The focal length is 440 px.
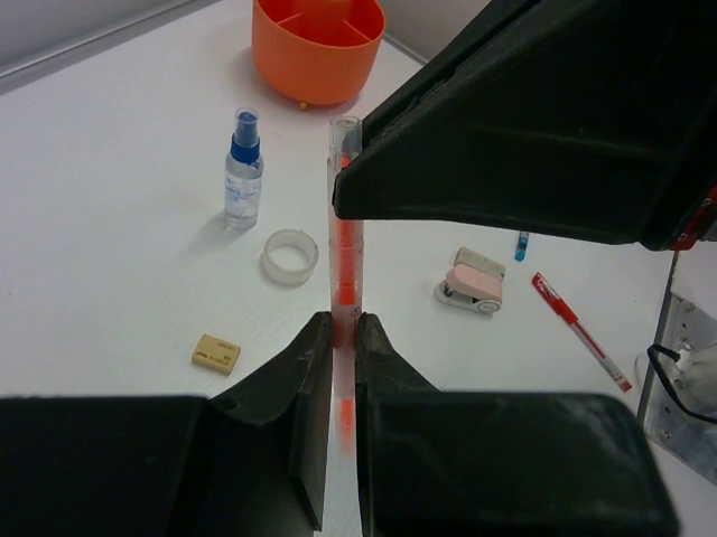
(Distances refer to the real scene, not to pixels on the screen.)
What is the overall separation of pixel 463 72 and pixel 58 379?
1.157ft

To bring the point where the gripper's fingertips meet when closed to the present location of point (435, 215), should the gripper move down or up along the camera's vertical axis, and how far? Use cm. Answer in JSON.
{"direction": "up", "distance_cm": 3.1}

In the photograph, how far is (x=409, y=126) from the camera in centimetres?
9.6

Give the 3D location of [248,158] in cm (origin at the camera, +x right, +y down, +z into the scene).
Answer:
(-9.0, -9.2, 34.5)

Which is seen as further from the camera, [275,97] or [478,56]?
[275,97]

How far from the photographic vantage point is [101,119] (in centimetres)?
44.0

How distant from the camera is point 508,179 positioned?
0.107 m

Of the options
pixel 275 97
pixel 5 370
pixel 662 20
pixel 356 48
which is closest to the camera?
pixel 662 20

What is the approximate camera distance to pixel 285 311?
390mm

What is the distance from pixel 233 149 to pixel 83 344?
0.190 metres

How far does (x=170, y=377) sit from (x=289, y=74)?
1.109 feet

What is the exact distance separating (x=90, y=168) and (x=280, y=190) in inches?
7.04

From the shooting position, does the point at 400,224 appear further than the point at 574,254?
No

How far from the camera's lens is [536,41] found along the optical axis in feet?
0.279

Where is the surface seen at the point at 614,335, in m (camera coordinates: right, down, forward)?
(0.278, 0.067, 0.476)

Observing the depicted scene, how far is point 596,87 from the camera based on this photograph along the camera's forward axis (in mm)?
92

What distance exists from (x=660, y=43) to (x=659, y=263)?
57.1cm

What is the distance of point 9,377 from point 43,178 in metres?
0.184

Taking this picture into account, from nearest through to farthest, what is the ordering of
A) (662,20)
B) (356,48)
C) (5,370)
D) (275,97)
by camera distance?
(662,20), (5,370), (356,48), (275,97)

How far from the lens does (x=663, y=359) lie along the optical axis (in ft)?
1.520

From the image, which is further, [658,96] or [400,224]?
[400,224]

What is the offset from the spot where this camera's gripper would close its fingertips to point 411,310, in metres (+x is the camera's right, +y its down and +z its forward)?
(0.054, 0.019, 0.276)

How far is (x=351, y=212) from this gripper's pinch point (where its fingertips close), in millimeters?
52

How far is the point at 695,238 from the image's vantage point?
0.106m

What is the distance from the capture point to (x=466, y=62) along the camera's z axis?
0.314 feet

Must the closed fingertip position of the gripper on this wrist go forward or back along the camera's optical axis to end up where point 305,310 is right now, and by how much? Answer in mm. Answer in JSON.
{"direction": "forward", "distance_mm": 247}

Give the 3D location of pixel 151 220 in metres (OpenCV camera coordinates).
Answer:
(-0.193, -0.049, 0.400)
